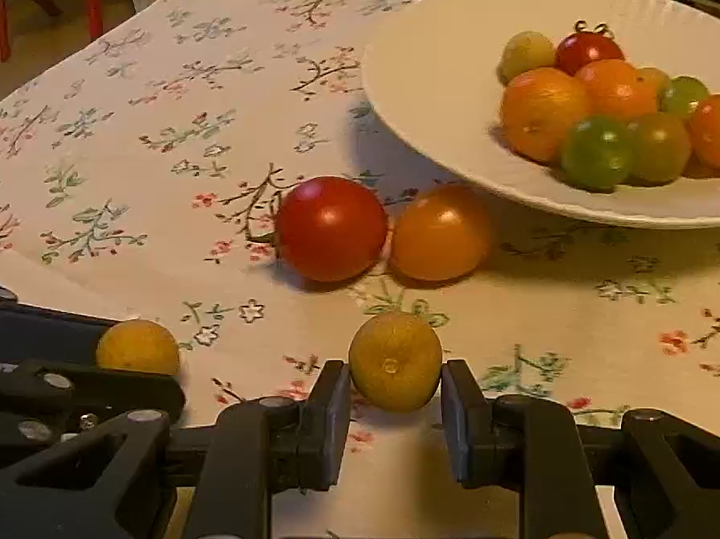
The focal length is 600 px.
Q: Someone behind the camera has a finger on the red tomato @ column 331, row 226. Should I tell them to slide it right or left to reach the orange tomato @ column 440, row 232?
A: right
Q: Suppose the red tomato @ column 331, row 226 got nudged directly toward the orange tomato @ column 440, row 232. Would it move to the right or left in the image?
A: right
